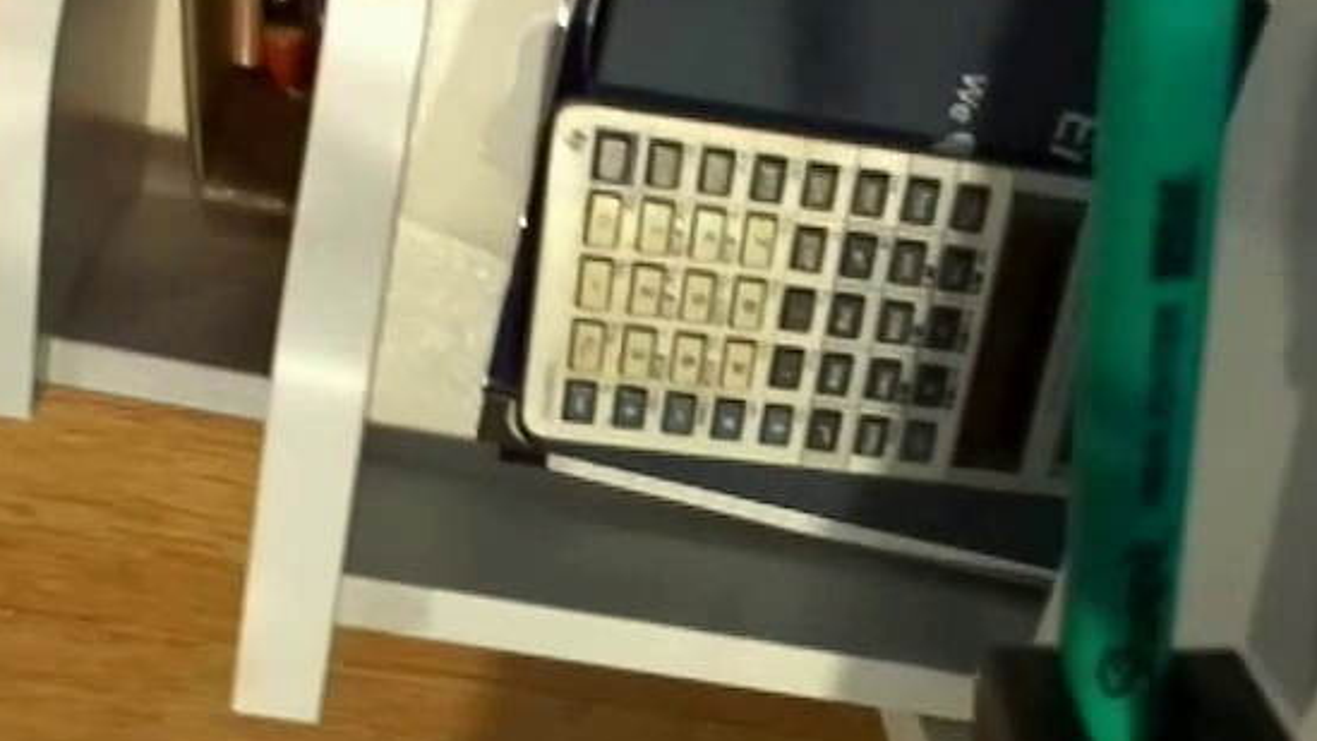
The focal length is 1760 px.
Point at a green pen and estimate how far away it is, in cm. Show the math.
Pixel: (1169, 133)
Edges: (1084, 237), (1213, 249)
Size in the image = √((1213 - 1084)² + (249 - 237)²) = 130 px
True size ≈ 1.0 cm
Depth = focal length × true size / size in the image = 1760 × 1.0 / 130 = 13.5 cm
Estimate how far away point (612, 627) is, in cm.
37.4
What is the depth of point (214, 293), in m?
0.460
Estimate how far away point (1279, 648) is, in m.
0.243
